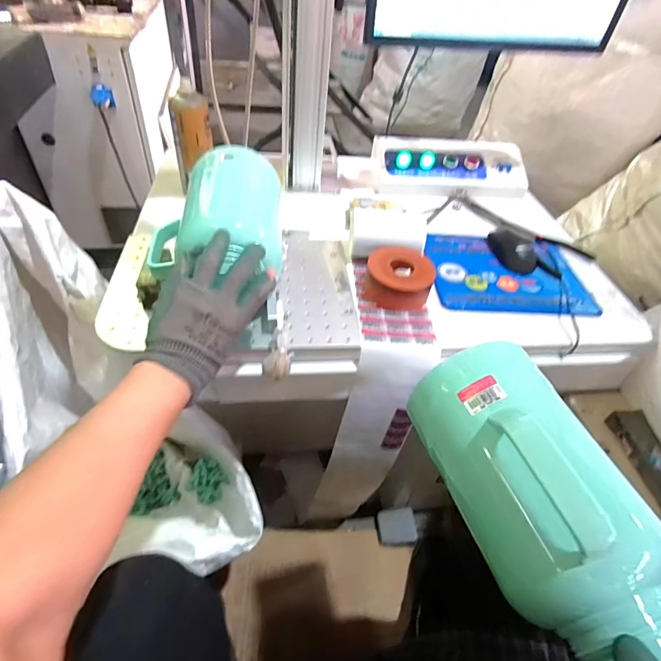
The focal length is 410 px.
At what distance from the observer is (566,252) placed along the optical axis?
74.3 cm

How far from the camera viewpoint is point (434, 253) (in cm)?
70.5

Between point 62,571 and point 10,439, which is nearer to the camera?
point 62,571

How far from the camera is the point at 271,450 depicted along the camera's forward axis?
3.954ft

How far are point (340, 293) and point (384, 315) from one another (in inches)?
2.82

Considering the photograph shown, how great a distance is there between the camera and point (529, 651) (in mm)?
386

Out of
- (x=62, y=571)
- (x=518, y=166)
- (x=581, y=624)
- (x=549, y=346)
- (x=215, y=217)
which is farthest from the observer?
(x=518, y=166)

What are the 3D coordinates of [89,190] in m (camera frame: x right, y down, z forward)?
(-0.761, -0.443, 1.308)

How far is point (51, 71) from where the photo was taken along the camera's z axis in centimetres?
108.2

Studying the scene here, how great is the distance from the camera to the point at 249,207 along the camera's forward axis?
509 millimetres

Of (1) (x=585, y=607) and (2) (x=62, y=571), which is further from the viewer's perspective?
(1) (x=585, y=607)

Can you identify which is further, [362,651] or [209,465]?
[209,465]

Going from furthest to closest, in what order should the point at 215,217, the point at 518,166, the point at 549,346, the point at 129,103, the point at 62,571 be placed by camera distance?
the point at 129,103 → the point at 518,166 → the point at 549,346 → the point at 215,217 → the point at 62,571

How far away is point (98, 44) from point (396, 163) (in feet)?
2.854

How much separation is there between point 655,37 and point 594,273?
89.1 centimetres

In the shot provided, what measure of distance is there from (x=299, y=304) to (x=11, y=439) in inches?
18.93

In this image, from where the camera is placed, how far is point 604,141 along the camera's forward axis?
1.125m

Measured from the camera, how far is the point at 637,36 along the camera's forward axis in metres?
1.136

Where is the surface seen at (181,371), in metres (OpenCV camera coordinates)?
(-0.142, 0.039, 0.393)

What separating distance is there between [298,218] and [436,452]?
50.8 cm

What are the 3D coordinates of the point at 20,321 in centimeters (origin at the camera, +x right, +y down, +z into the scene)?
(-58.4, -1.8, 78.0)

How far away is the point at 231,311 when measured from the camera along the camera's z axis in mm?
413

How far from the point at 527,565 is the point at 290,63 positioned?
2.422 ft
